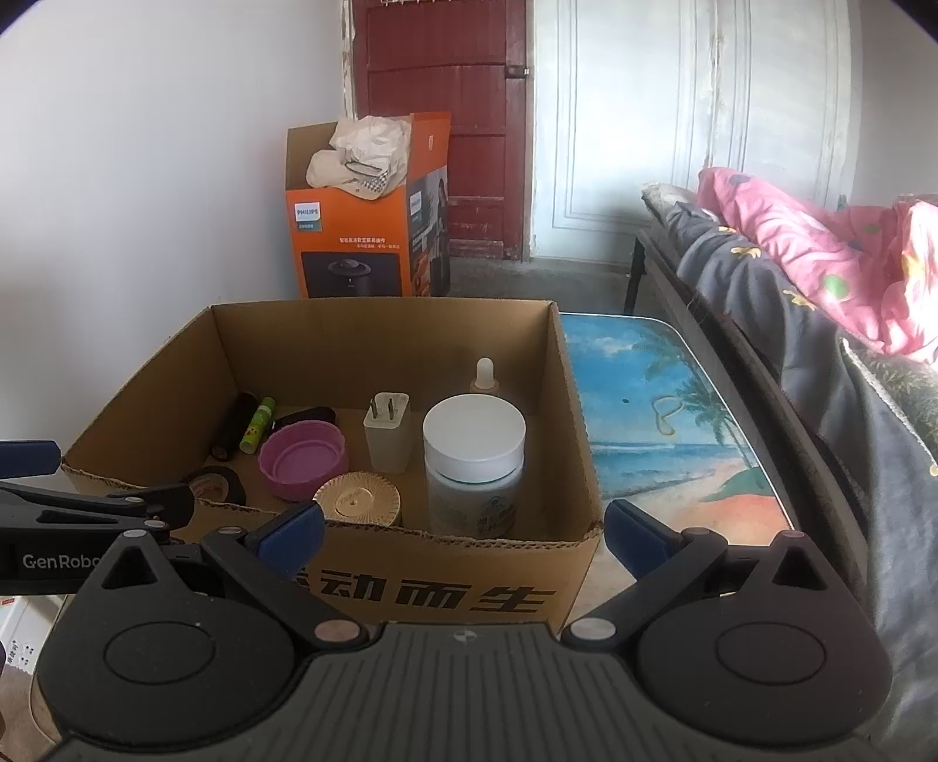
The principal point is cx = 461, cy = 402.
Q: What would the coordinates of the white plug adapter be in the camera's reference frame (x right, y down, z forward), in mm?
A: [-54, 21, 299]
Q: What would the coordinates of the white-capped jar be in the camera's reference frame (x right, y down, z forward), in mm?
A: [3, 28, 194]
